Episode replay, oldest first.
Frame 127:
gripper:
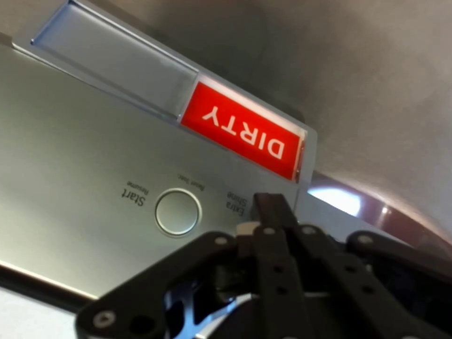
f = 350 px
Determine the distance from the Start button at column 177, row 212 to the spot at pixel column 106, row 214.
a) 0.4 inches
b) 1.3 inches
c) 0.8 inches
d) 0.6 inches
b) 1.3 inches

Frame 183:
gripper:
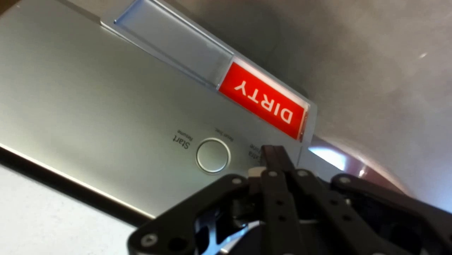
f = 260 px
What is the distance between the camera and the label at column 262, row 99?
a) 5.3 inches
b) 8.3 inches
b) 8.3 inches

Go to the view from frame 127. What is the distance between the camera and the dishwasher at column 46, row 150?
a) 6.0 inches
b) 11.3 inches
a) 6.0 inches

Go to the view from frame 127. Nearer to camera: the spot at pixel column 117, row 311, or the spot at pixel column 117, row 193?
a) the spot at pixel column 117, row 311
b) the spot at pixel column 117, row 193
a) the spot at pixel column 117, row 311

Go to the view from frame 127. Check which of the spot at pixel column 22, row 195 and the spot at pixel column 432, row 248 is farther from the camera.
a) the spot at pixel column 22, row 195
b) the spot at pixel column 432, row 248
b) the spot at pixel column 432, row 248

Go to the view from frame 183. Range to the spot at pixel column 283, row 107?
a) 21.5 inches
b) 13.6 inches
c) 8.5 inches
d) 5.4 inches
c) 8.5 inches

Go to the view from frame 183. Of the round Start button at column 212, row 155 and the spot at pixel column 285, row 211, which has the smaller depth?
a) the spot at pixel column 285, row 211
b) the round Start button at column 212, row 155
a) the spot at pixel column 285, row 211

